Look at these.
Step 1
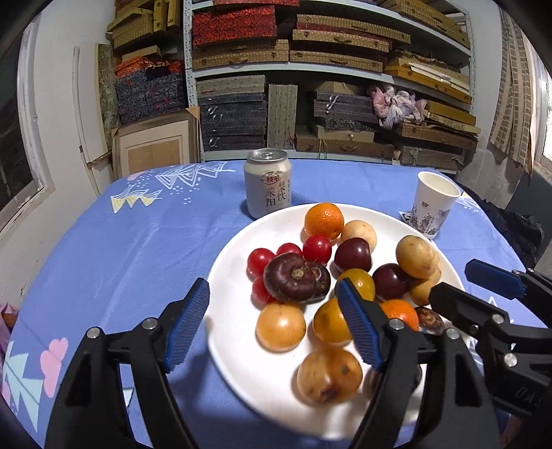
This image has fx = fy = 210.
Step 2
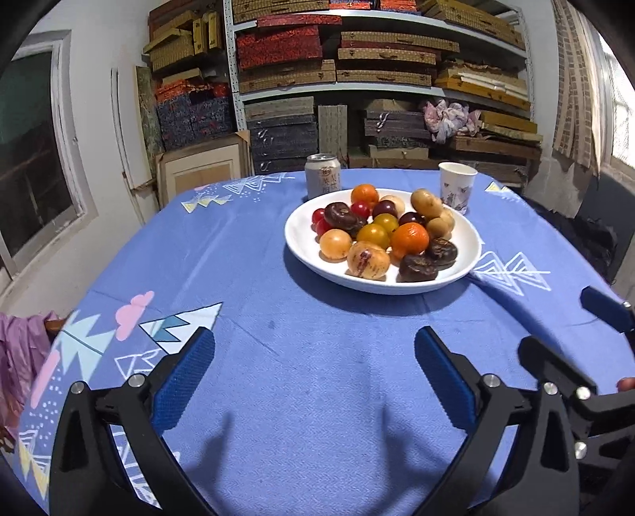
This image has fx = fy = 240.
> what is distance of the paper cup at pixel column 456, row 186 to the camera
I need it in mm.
353 mm
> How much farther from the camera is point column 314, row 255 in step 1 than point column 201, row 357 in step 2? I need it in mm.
111 mm
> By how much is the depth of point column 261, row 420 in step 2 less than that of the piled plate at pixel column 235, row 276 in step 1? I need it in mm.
44 mm
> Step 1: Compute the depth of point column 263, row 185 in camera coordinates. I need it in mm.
264 mm
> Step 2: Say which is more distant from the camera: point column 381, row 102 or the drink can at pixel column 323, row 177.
point column 381, row 102
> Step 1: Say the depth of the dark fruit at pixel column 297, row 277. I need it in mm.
157 mm
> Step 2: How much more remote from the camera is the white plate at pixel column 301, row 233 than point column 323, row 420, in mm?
173 mm
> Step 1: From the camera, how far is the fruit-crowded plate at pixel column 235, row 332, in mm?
152 mm
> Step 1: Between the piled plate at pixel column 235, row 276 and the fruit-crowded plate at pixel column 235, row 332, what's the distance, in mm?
56 mm
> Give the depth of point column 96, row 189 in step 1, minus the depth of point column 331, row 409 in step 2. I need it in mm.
854 mm
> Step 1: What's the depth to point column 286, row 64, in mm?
876 mm
